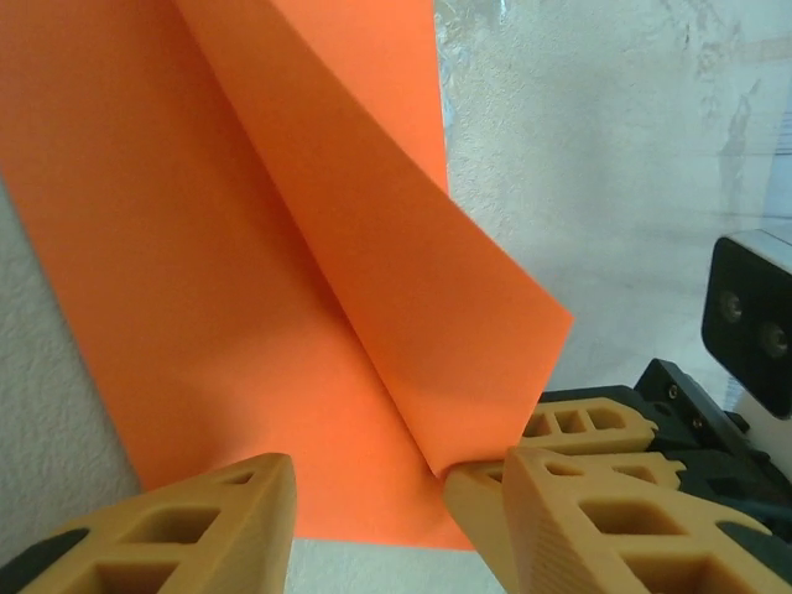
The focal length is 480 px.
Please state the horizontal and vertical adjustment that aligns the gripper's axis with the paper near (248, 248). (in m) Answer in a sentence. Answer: Shift 0.030 metres left and 0.037 metres up.
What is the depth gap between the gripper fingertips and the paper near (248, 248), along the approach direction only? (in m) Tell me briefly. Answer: Estimated 0.022 metres.
